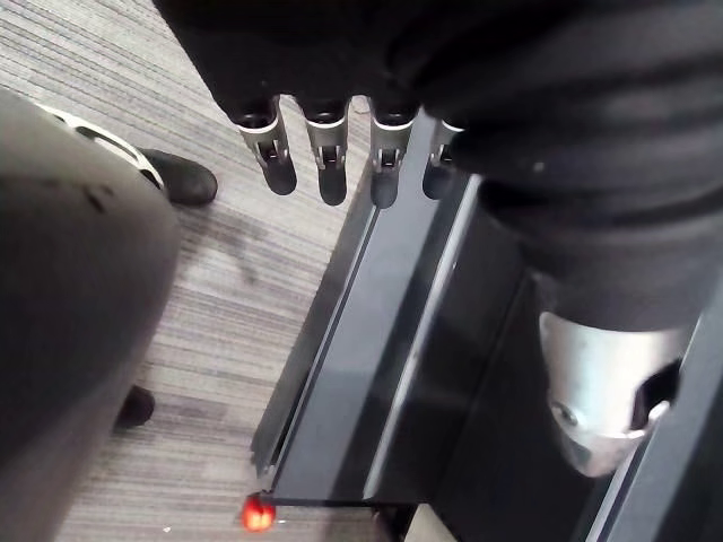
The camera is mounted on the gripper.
Operator: Is point column 626, row 342 nearer than 0.1 metres to the camera or not? Reply YES or NO.
Robot: YES
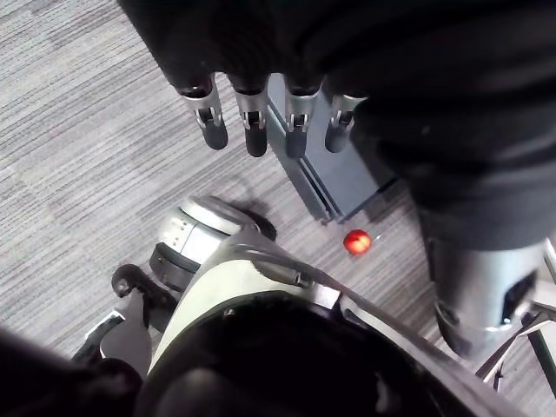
Operator: Is point column 175, row 38 nearer than 0.04 metres to the camera or not? Reply YES or NO.
Robot: NO
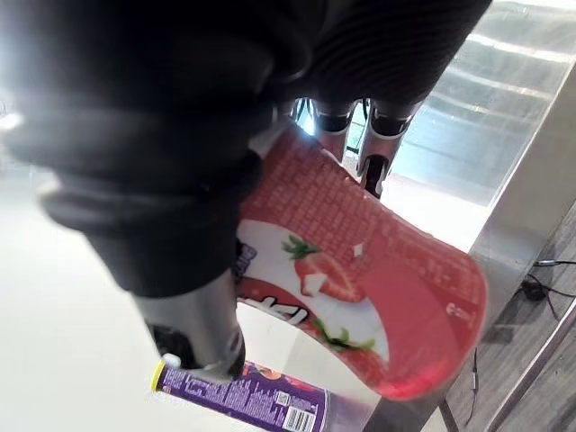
Operator: Is point column 549, row 391 nearer than 1.5 metres to the camera or not? Reply YES or NO.
Robot: YES
